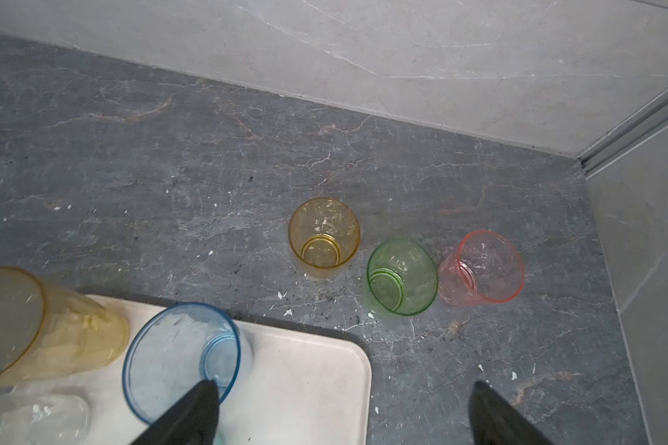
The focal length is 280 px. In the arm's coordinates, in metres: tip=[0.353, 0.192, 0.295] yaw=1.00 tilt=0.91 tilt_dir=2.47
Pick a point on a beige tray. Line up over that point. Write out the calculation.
Beige tray: pixel (292, 419)
Going straight down, the gripper lands at: (316, 380)
Gap right in the picture ≈ -0.025 m
Gap up in the picture ≈ -0.039 m
Picture right, in the arm's axes = (cos(yaw), sin(yaw)) = (cos(1.00), sin(1.00)) = (0.540, 0.841)
Picture up, in the arm's axes = (-sin(yaw), cos(yaw)) = (-0.841, 0.540)
Move = gap right * picture right + gap up * picture up = -0.025 * (0.540, 0.841) + (-0.039) * (-0.841, 0.540) = (0.019, -0.042) m
Goal = tip + move = (0.353, 0.192) + (0.019, -0.042) = (0.372, 0.150) m
Length of the move = sqrt(0.019^2 + (-0.042)^2) = 0.046 m
Already lined up (within 0.02 m)? 0.046 >= 0.02, so no
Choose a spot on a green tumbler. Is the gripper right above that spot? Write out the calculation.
Green tumbler: pixel (402, 270)
Going straight down, the gripper lands at: (316, 380)
Gap right in the picture ≈ 0.110 m
Gap up in the picture ≈ 0.129 m
Picture right, in the arm's axes = (cos(yaw), sin(yaw)) = (cos(1.00), sin(1.00)) = (0.540, 0.841)
Picture up, in the arm's axes = (-sin(yaw), cos(yaw)) = (-0.841, 0.540)
Move = gap right * picture right + gap up * picture up = 0.110 * (0.540, 0.841) + 0.129 * (-0.841, 0.540) = (-0.049, 0.162) m
Goal = tip + move = (0.353, 0.192) + (-0.049, 0.162) = (0.304, 0.354) m
Length of the move = sqrt((-0.049)^2 + 0.162^2) = 0.169 m
Lined up (within 0.02 m)? 0.169 >= 0.02, so no
